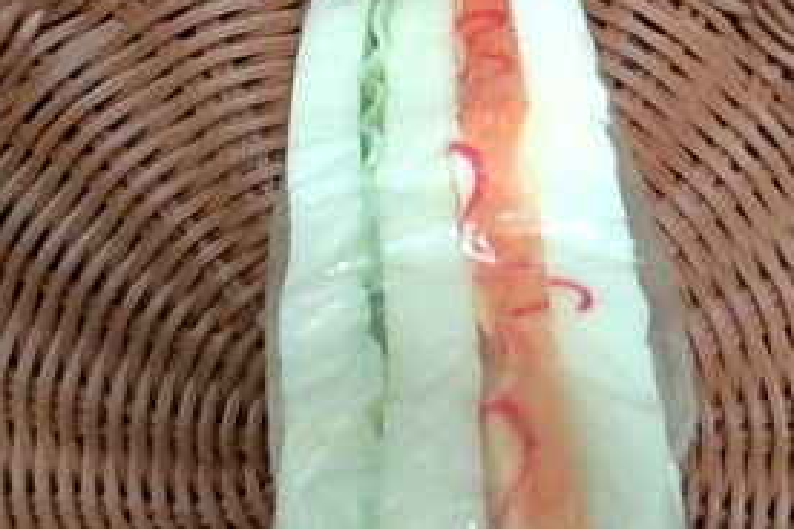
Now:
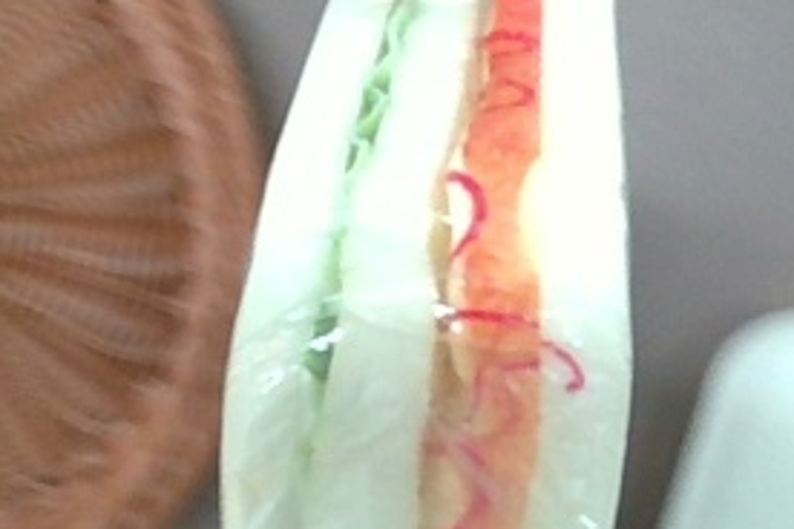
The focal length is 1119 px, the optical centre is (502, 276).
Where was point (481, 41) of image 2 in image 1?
moved
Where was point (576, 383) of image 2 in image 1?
moved
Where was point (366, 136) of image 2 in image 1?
moved
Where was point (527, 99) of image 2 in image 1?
moved
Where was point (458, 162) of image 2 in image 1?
moved
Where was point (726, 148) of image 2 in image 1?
out of view
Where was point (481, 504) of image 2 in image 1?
moved
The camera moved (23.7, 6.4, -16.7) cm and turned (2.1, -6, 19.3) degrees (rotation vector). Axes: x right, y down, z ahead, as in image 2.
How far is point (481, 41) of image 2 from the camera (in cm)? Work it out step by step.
In image 1: it moved, so can't triangulate
Depth ≈ 16.8 cm
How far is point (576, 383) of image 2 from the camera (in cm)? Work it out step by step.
In image 1: it moved, so can't triangulate
Depth ≈ 13.9 cm
